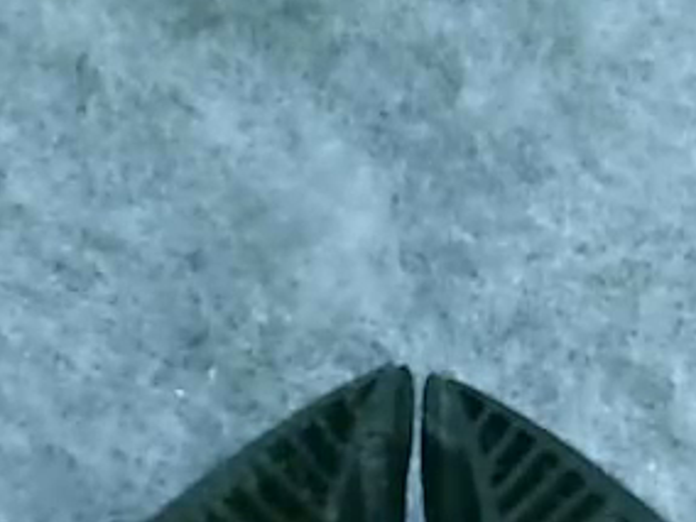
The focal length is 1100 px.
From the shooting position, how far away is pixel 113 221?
142 millimetres

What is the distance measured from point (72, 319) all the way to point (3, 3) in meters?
0.042

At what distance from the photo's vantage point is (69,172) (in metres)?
0.144

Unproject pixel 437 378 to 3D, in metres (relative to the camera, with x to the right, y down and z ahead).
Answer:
(0.010, 0.013, 0.125)

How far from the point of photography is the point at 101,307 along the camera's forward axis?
0.141 m

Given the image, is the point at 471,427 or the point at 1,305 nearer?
the point at 471,427

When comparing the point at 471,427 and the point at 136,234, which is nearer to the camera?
the point at 471,427

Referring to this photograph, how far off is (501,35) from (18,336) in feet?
0.229

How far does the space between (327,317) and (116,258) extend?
0.027 m

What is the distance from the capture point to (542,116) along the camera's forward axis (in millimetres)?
134

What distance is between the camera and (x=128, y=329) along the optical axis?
0.141m

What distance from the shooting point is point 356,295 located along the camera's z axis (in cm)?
13.6

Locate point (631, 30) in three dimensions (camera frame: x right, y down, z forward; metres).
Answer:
(0.035, -0.029, 0.133)

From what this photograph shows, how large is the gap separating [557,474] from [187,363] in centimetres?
5.2

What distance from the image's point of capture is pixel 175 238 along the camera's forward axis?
0.141 metres

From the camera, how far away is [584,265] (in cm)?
13.2

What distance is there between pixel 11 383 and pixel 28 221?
0.78 inches

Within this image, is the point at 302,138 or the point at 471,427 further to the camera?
the point at 302,138

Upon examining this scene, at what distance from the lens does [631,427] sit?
0.129 meters

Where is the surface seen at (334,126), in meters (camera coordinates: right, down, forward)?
(-0.002, -0.017, 0.139)
